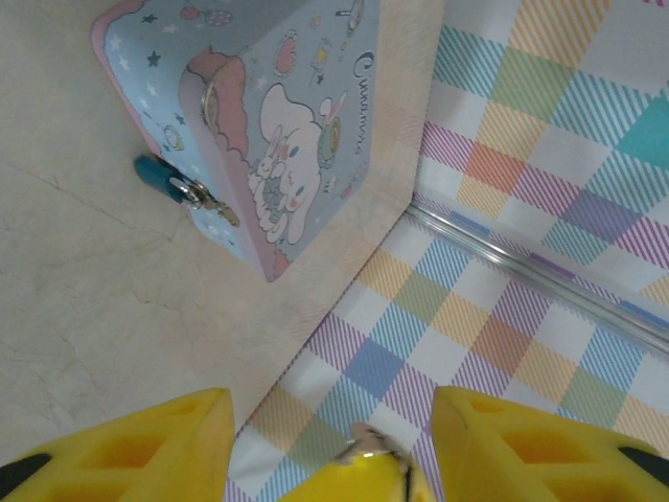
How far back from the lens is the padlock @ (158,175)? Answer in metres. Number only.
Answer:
0.231
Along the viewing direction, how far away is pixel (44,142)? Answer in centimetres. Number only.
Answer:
18.9
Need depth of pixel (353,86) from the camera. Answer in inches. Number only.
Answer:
9.6
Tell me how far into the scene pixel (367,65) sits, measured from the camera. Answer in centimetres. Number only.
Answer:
24.3
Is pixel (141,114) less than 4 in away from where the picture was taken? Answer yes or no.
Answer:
No
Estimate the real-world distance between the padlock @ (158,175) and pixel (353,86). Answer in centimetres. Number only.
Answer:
12.5
